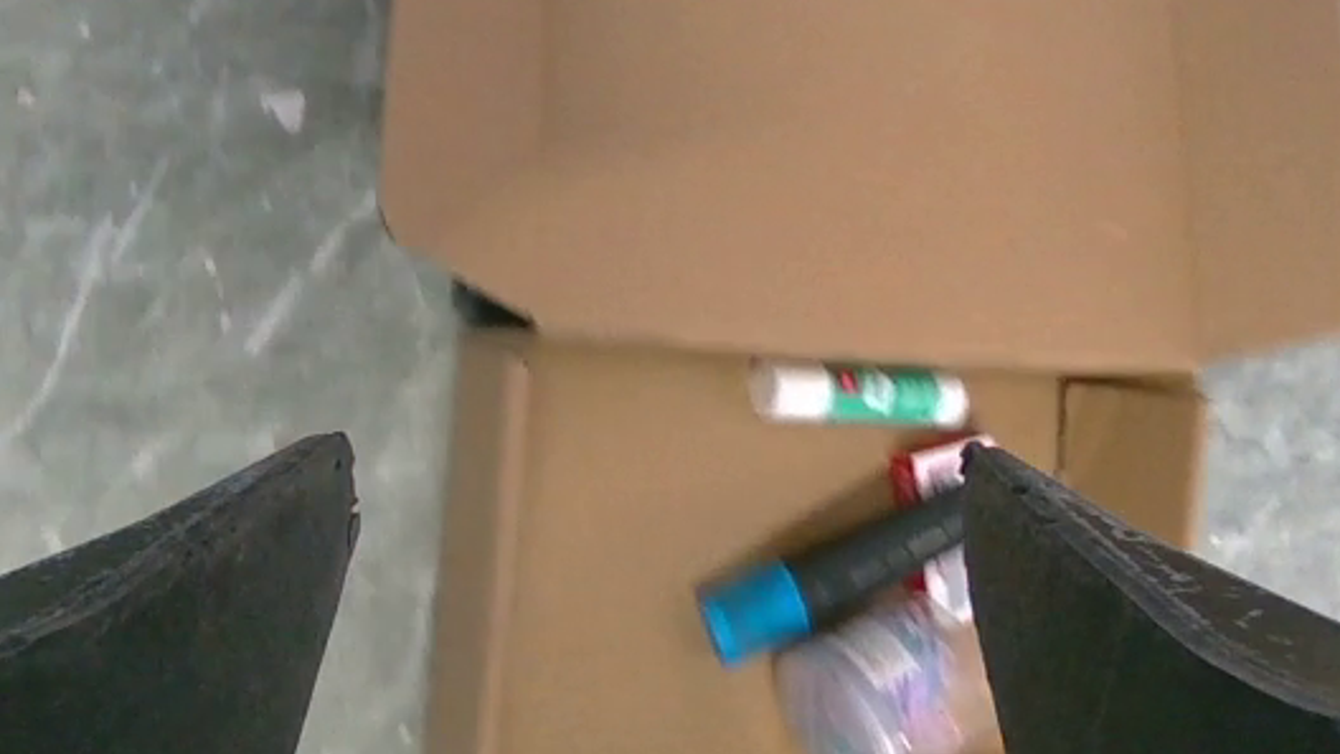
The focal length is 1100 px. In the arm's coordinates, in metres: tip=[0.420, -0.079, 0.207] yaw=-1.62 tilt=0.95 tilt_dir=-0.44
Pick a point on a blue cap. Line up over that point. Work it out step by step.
Blue cap: pixel (757, 613)
Going straight down, the gripper lands at: (369, 373)
Gap right in the picture: about 0.123 m
Gap up in the picture: about -0.082 m
Picture right, in the arm's axes = (cos(yaw), sin(yaw)) = (cos(-1.62), sin(-1.62)) = (-0.049, -0.999)
Picture up, in the arm's axes = (-sin(yaw), cos(yaw)) = (0.999, -0.049)
Move = gap right * picture right + gap up * picture up = 0.123 * (-0.049, -0.999) + (-0.082) * (0.999, -0.049) = (-0.088, -0.119) m
Goal = tip + move = (0.420, -0.079) + (-0.088, -0.119) = (0.332, -0.198) m
Distance to move = sqrt((-0.088)^2 + (-0.119)^2) = 0.148 m
Lined up already (within 0.02 m)? 0.148 >= 0.02, so no
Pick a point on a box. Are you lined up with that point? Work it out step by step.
Box: pixel (853, 92)
Going straight down, the gripper lands at: (369, 373)
Gap right in the picture: about 0.138 m
Gap up in the picture: about 0.087 m
Picture right, in the arm's axes = (cos(yaw), sin(yaw)) = (cos(-1.62), sin(-1.62)) = (-0.049, -0.999)
Picture up, in the arm's axes = (-sin(yaw), cos(yaw)) = (0.999, -0.049)
Move = gap right * picture right + gap up * picture up = 0.138 * (-0.049, -0.999) + 0.087 * (0.999, -0.049) = (0.080, -0.142) m
Goal = tip + move = (0.420, -0.079) + (0.080, -0.142) = (0.500, -0.221) m
Distance to move = sqrt(0.080^2 + (-0.142)^2) = 0.163 m
Lined up (within 0.02 m)? 0.163 >= 0.02, so no
